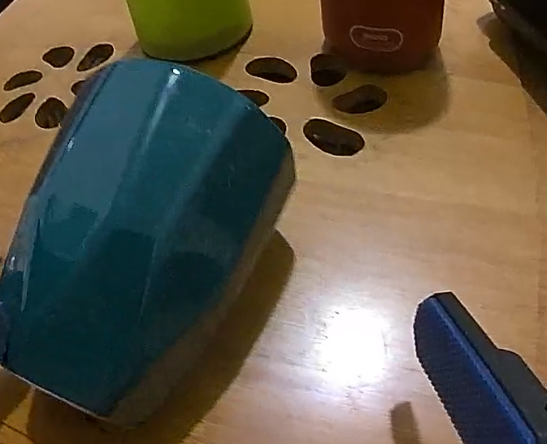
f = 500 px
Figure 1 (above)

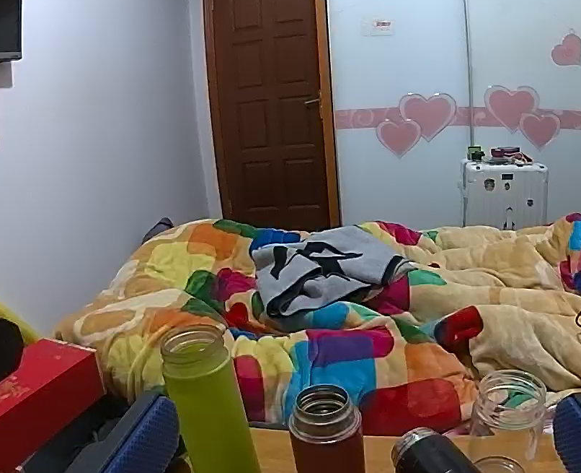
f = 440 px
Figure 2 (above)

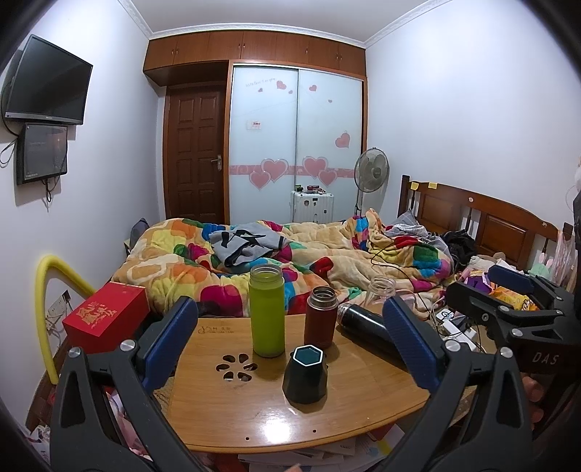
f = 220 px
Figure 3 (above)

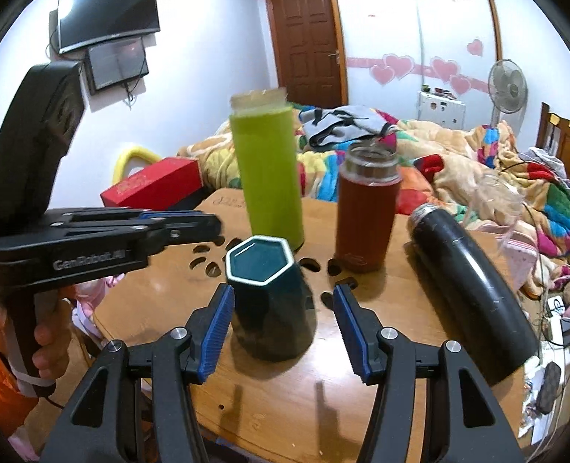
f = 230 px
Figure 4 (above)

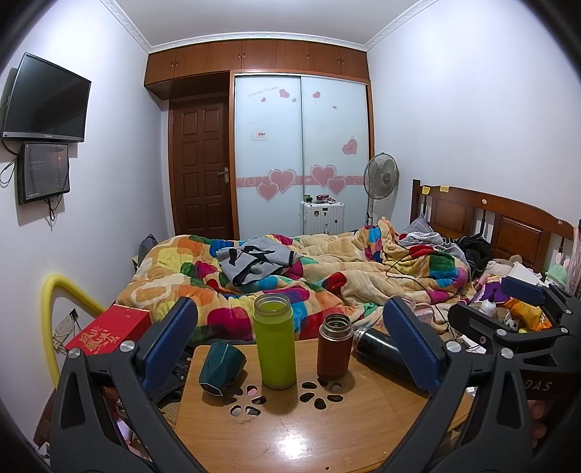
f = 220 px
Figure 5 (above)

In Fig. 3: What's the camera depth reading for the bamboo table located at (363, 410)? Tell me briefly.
Close to 265 mm.
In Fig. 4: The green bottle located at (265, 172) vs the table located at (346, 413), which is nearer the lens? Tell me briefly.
The table is the nearer one.
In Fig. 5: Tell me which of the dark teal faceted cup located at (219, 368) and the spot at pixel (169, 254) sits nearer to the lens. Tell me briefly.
It looks like the dark teal faceted cup located at (219, 368) is nearer.
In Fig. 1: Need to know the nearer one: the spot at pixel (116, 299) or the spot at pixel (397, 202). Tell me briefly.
The spot at pixel (116, 299), I think.
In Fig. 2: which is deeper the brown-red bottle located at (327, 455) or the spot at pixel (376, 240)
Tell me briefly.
The spot at pixel (376, 240) is deeper.
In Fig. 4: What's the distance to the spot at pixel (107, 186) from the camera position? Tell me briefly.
1001 mm from the camera.
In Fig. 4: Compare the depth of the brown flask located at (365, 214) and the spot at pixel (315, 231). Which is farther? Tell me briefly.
The spot at pixel (315, 231), I'd say.
